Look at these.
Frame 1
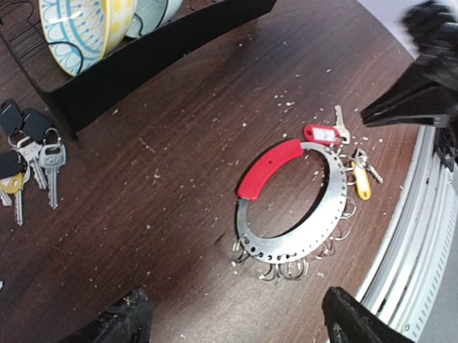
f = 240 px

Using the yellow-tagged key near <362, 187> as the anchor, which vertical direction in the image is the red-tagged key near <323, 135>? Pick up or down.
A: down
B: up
B: up
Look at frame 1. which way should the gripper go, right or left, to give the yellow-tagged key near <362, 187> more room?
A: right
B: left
B: left
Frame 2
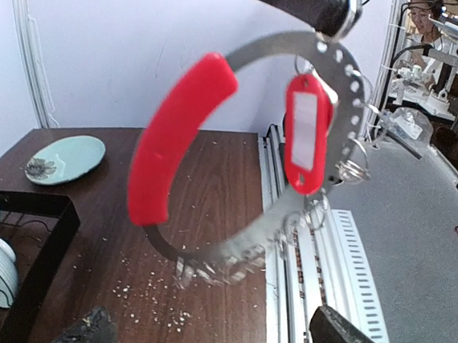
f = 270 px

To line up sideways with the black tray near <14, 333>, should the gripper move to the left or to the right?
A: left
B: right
A: left
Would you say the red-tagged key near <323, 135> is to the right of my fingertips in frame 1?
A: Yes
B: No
A: Yes
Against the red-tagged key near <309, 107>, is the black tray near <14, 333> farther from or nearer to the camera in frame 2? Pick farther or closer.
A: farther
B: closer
A: farther
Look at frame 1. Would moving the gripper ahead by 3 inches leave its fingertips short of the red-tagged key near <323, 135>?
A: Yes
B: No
A: Yes
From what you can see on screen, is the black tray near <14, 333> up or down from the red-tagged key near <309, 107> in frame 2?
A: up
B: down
B: down
